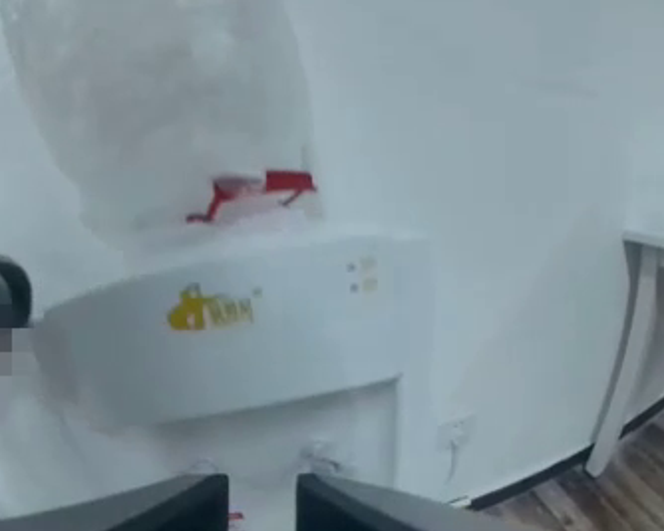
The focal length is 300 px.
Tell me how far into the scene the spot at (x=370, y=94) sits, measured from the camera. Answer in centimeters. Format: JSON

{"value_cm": 48.2}

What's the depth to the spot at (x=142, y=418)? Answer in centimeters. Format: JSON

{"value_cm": 18.1}

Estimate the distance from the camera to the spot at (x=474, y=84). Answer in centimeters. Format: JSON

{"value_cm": 52.9}

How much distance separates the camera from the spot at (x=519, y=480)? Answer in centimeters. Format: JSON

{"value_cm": 79.7}

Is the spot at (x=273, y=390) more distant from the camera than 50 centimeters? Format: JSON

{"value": false}

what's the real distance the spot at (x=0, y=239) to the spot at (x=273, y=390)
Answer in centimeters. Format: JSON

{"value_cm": 58.4}

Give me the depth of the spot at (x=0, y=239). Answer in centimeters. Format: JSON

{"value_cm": 34.5}

